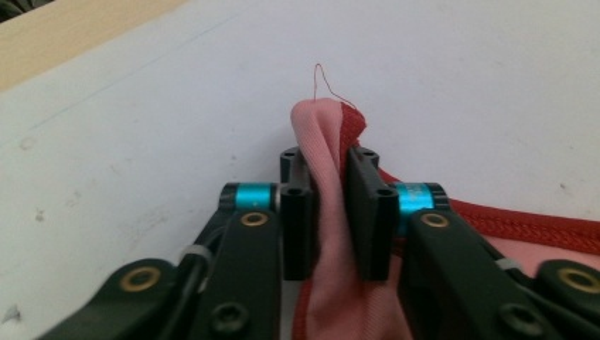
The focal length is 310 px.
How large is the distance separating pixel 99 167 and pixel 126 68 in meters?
0.050

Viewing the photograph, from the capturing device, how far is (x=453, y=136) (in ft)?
0.408

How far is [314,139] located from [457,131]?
70 millimetres

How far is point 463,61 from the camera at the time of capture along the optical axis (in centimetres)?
14.2

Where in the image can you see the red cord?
(524, 227)

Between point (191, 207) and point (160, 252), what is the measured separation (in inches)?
0.71

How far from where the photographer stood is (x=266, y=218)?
0.072m

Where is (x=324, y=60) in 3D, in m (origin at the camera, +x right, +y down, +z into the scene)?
(0.011, -0.051, 0.142)

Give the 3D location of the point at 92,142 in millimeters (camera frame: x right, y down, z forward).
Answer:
(-83, -11, 122)

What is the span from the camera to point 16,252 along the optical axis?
10.3cm

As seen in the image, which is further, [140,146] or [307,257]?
[140,146]

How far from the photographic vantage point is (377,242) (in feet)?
0.247

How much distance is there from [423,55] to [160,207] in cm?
13.2

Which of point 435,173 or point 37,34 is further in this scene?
point 37,34

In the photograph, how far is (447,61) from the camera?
0.466 feet

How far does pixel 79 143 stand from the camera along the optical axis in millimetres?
122

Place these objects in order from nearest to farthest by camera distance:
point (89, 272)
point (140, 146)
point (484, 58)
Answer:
point (89, 272) → point (140, 146) → point (484, 58)

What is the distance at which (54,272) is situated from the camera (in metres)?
0.101
